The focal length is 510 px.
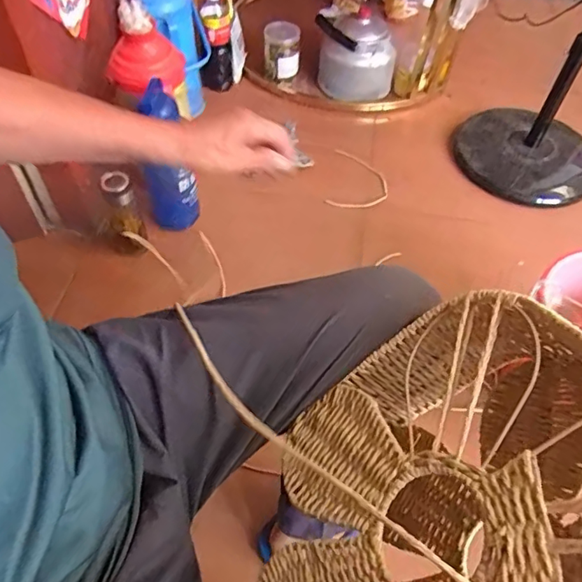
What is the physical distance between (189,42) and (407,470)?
112.3 centimetres

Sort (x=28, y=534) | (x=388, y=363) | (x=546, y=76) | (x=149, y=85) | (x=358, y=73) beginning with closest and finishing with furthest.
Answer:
1. (x=28, y=534)
2. (x=388, y=363)
3. (x=149, y=85)
4. (x=358, y=73)
5. (x=546, y=76)

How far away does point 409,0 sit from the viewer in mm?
1589

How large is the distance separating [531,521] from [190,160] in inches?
17.15

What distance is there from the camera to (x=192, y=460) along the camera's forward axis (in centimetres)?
45.5

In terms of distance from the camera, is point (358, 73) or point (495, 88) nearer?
point (358, 73)

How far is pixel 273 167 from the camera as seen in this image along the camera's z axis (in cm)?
58.3

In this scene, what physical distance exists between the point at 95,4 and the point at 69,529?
3.797ft

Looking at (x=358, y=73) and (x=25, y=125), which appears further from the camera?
(x=358, y=73)

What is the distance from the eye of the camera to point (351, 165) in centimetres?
127.7

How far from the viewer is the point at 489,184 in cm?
125.2

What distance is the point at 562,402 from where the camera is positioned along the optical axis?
429 millimetres

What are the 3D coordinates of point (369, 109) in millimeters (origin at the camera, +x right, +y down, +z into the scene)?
(211, -491, 1379)

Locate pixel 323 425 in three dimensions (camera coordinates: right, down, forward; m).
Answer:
(0.030, 0.123, 0.465)

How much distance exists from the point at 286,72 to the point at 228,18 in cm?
19.7

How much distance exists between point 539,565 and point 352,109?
1274mm

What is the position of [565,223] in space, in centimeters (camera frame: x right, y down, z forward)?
(61.0, -15.1, 113.6)

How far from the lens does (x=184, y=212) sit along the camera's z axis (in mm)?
1075

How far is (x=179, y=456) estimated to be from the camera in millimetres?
454

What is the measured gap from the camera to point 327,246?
1.16 metres

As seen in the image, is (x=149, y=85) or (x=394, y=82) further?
(x=394, y=82)

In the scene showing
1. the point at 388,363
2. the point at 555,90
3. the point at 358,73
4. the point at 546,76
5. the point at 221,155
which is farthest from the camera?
the point at 546,76

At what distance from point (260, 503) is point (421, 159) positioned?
0.94m
